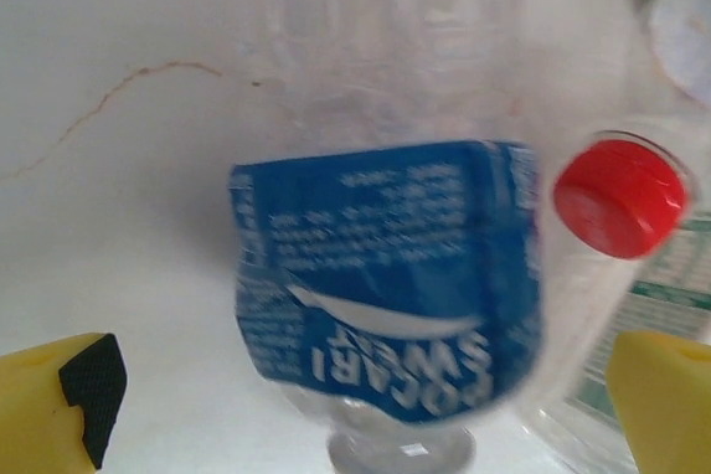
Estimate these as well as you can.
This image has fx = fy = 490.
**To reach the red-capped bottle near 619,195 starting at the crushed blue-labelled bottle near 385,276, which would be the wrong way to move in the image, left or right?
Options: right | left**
left

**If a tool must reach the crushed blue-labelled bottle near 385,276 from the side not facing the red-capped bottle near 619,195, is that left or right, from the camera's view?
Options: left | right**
left

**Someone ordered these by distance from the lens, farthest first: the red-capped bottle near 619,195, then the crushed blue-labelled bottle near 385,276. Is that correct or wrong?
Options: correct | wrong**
correct

